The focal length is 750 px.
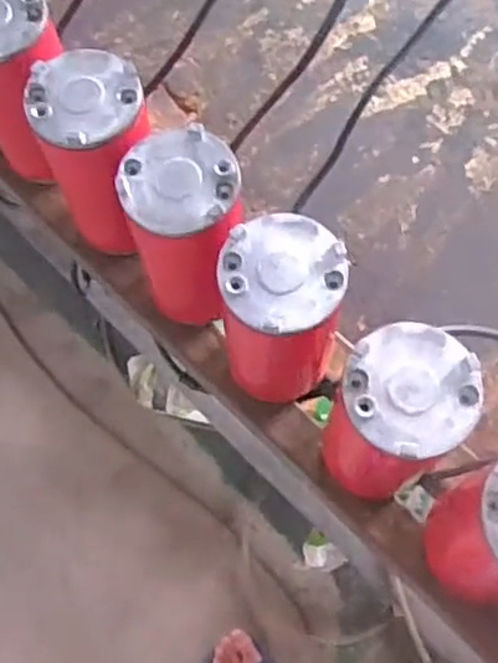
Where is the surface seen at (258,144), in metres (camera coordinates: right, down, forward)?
(0.009, -0.169, 0.674)

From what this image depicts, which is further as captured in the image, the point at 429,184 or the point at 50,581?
the point at 50,581

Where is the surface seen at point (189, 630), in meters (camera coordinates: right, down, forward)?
(-0.102, 0.511, 1.331)

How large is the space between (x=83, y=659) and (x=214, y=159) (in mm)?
1103

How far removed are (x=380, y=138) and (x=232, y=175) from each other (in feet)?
0.800

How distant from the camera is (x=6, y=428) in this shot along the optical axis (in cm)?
137.4

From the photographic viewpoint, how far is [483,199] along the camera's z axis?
64.3 centimetres

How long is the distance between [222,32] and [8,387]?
2.881 feet

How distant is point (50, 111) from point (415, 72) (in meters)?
0.366

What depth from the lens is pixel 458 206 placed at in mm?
642

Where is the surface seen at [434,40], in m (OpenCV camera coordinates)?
(0.175, -0.276, 0.699)

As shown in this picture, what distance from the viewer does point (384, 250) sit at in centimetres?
63.4

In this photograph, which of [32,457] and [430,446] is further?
[32,457]

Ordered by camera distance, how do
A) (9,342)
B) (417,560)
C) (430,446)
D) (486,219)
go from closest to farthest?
(430,446), (417,560), (486,219), (9,342)

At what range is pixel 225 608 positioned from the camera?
1.337 meters

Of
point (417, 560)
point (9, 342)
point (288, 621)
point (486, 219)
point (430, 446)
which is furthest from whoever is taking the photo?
point (9, 342)

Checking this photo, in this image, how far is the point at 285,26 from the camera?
2.342ft

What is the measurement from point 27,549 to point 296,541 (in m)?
0.467

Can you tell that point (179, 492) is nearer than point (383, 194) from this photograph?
No

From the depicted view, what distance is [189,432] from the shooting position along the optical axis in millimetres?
1393

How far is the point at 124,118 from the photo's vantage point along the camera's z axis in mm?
482

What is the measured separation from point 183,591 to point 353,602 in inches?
11.76

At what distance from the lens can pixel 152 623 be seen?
4.376 ft
